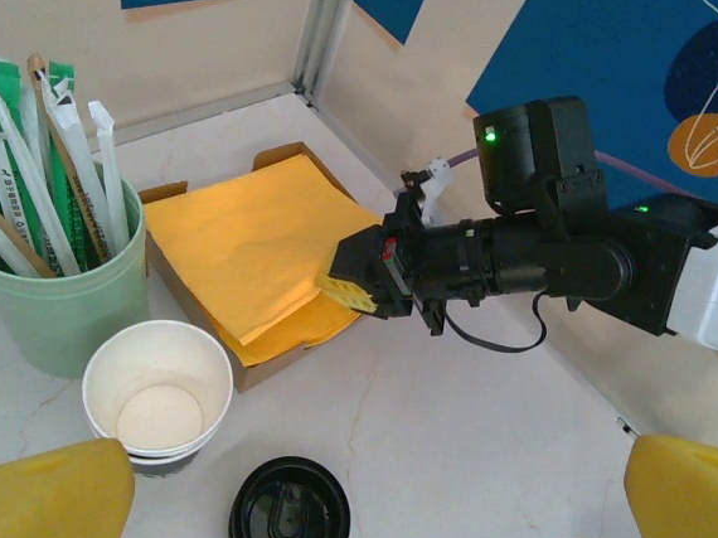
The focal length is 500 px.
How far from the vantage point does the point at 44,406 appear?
39.8cm

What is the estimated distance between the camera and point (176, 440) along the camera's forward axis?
0.374 meters

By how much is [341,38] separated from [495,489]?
0.605m

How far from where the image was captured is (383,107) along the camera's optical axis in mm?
703

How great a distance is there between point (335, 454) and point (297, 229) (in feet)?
0.750

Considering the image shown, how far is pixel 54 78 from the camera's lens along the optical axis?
0.311 meters

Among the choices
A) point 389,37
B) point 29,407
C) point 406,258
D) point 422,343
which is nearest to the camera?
point 406,258

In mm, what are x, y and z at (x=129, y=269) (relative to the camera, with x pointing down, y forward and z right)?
(0, 342, -158)

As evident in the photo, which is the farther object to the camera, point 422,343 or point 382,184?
point 382,184

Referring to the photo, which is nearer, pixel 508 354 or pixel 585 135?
pixel 585 135

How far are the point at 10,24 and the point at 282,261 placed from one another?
31.5 centimetres

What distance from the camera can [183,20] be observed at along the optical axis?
55.7 cm

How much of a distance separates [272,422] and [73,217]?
9.23 inches

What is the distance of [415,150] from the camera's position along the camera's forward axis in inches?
27.38

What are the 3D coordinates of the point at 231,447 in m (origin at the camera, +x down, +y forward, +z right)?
(0.154, 0.424, -0.110)

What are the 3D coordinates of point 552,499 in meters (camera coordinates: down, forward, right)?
(0.233, 0.489, 0.196)

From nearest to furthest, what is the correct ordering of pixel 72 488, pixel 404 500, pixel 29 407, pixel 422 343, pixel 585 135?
pixel 72 488, pixel 585 135, pixel 29 407, pixel 404 500, pixel 422 343

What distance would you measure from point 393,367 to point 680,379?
344 mm

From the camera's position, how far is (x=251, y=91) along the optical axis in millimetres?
709

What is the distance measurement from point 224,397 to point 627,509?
1.477 feet

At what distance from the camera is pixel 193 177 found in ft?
1.891

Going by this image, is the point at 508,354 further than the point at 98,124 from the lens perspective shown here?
Yes

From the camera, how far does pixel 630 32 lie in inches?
17.97
